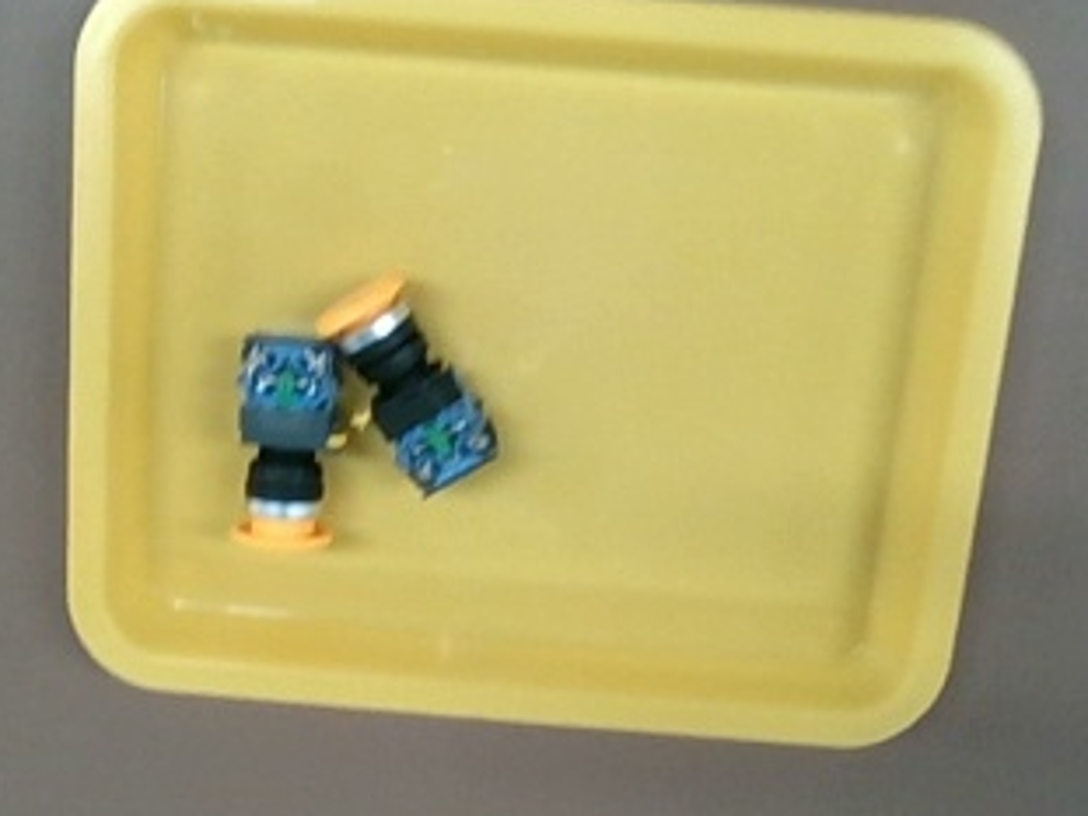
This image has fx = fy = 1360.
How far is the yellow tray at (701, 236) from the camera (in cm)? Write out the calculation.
Real span ≈ 33.2 cm
Opposite edges: (75, 320), (996, 391)
Span in the image = √((996 - 75)² + (391 - 320)²) = 924 px
Distance = focal length × real span / span in the image = 1360 × 33.2 / 924 = 48.9 cm
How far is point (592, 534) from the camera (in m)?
0.530
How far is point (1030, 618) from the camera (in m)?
0.529
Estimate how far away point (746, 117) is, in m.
0.492
